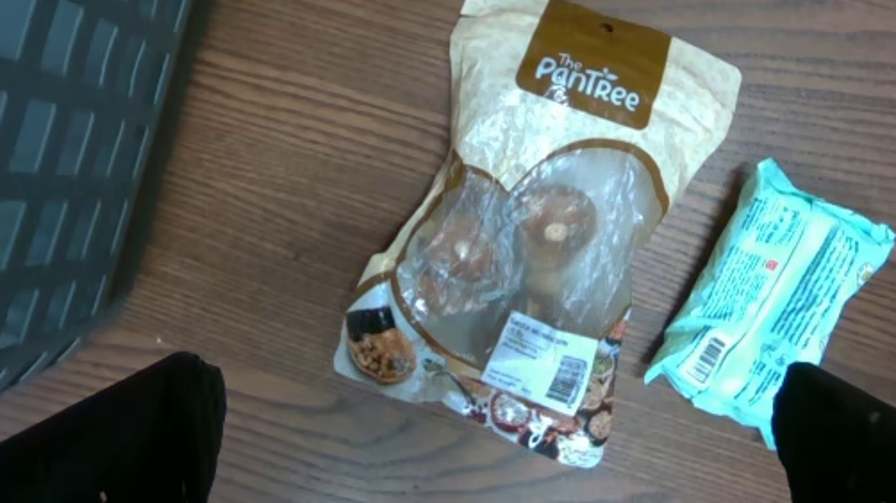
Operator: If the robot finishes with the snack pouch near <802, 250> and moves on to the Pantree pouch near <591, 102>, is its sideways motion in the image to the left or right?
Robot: left
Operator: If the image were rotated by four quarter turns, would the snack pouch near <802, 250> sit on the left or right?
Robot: right
